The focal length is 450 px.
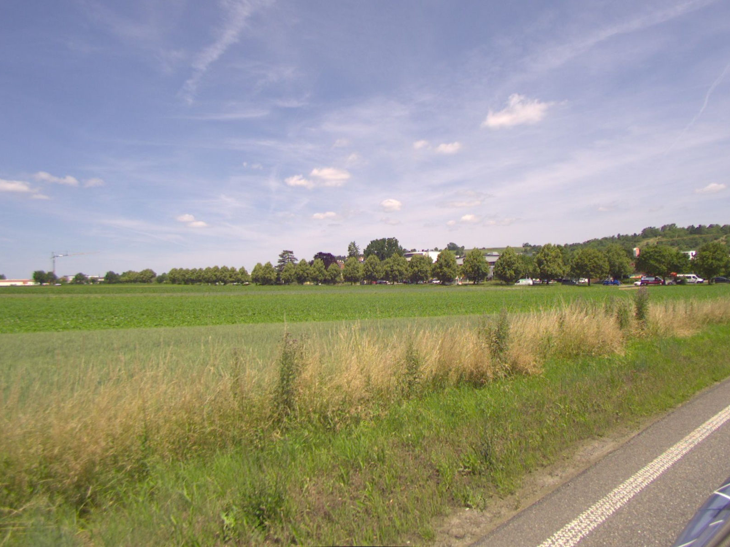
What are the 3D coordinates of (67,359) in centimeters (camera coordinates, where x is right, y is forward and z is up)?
(-631, 961, -175)

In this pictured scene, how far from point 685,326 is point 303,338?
9.61 m

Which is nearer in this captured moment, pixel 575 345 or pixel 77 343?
pixel 575 345

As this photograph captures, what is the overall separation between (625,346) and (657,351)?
22.3 inches

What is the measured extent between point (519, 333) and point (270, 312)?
2365 centimetres

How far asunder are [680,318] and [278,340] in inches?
425

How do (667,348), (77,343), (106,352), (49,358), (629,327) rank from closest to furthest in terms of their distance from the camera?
(667,348), (629,327), (49,358), (106,352), (77,343)

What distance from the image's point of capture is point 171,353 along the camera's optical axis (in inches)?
410

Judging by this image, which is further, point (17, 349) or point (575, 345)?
point (17, 349)

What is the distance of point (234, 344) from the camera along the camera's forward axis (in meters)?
11.6

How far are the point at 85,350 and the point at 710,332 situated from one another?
47.8ft

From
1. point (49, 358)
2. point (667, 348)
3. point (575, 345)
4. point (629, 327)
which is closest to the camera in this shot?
point (575, 345)

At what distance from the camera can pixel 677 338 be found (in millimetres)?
9304

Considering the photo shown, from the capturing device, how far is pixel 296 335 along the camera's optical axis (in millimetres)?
14460

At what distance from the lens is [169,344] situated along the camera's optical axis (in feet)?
39.8

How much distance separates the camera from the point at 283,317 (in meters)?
24.6

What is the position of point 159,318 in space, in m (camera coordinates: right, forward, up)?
(-10.30, 22.73, -2.21)

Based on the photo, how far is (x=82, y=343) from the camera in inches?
507

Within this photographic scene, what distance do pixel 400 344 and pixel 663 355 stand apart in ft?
18.6

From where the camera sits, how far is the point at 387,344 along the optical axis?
1151 centimetres

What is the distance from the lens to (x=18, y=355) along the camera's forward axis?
35.8 ft

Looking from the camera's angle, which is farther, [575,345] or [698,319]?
[698,319]

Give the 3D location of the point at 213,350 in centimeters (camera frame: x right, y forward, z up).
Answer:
(-362, 1084, -177)
